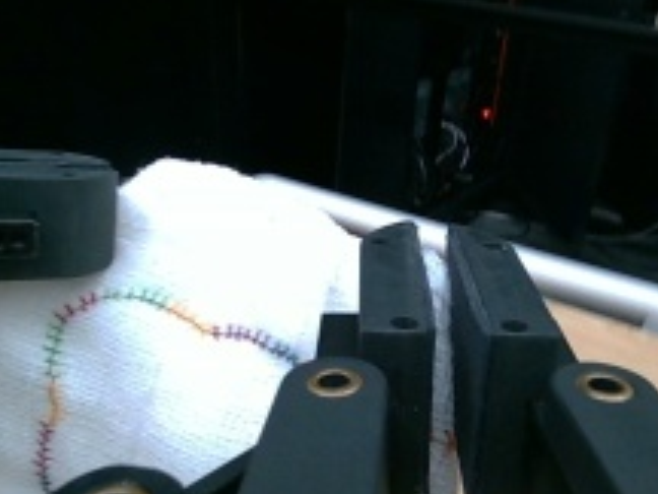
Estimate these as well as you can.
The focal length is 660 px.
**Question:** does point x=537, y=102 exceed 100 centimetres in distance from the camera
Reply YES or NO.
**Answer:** YES.

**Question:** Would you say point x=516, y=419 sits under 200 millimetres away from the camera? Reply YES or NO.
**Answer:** YES.

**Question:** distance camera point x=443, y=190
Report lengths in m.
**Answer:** 1.981 metres.

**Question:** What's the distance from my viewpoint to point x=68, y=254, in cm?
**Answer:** 14.2 centimetres.

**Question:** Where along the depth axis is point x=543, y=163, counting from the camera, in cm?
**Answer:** 182.2 centimetres.

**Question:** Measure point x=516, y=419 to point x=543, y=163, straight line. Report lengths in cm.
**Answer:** 185.8 centimetres.

